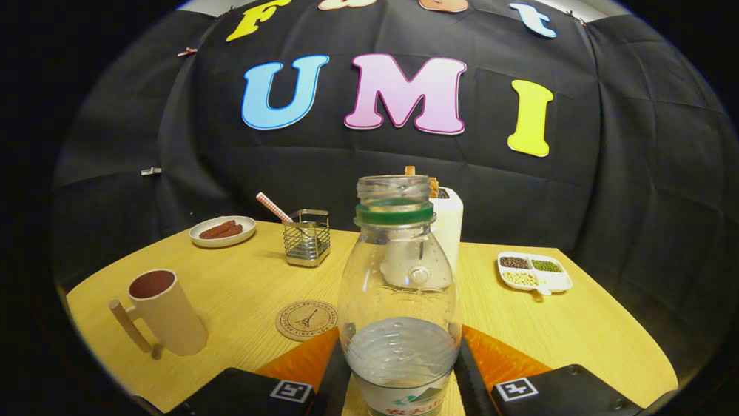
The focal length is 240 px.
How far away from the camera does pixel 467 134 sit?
2.080 feet

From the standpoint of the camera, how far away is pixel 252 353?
0.20 meters

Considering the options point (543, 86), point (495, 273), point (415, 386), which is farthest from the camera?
point (543, 86)

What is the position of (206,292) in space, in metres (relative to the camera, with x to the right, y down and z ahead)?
(-0.292, 0.155, 0.329)

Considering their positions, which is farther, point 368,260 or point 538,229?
point 538,229

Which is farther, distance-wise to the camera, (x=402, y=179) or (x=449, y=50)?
(x=449, y=50)

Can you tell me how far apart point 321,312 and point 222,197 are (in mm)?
827

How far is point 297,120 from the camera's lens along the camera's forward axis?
0.71 m

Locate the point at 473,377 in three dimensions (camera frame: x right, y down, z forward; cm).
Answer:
(4.1, 8.1, 7.1)

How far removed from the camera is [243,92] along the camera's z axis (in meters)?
0.73

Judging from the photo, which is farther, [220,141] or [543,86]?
[220,141]

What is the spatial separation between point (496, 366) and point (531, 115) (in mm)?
800

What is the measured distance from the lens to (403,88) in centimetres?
63.7

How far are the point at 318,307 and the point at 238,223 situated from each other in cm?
55.9

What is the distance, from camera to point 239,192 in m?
0.83

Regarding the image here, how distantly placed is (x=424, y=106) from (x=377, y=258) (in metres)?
0.67

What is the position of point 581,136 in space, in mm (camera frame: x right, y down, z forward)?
(709, -313, 560)

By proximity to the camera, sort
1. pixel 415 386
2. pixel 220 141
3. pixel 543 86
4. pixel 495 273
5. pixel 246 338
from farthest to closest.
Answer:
1. pixel 220 141
2. pixel 543 86
3. pixel 495 273
4. pixel 246 338
5. pixel 415 386

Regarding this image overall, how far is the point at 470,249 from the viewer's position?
1.796ft

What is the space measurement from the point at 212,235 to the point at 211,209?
1.302 ft

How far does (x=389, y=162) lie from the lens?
0.69m

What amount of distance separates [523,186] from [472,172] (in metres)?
0.18

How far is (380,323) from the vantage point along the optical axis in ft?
0.30
